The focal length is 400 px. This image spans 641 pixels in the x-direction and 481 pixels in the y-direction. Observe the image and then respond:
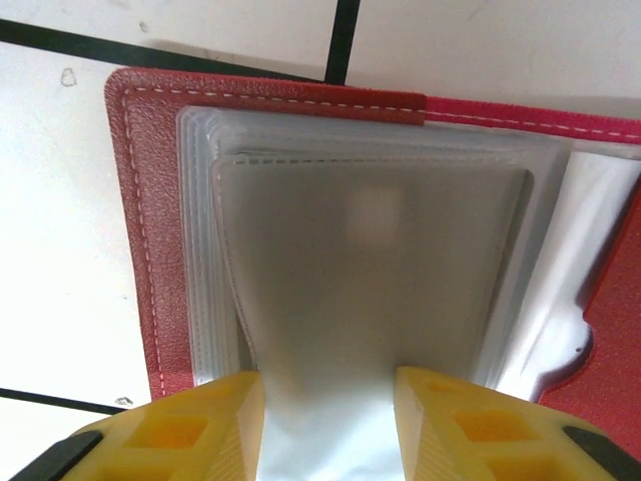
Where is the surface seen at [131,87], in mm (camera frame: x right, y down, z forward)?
(-35, -29, 72)

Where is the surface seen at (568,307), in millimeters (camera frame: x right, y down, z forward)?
(55, 14, 86)

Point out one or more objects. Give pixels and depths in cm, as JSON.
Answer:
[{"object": "top sleeve", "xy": [371, 262], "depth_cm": 7.6}]

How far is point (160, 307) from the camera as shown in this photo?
92 mm

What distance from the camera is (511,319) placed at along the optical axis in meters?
0.09

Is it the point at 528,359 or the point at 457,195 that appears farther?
the point at 528,359

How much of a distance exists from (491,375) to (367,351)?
0.03m

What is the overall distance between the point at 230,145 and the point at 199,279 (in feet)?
0.10

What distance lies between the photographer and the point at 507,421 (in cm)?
6.8

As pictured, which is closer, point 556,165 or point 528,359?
point 556,165

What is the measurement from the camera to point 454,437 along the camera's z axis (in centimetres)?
6.1

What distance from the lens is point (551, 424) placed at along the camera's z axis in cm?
6.3

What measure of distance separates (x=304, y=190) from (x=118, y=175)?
40 millimetres

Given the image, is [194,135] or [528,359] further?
[528,359]

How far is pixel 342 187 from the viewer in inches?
2.78

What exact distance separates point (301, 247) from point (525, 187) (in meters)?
0.04

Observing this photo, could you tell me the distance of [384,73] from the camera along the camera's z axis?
0.243ft

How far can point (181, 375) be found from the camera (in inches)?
3.95
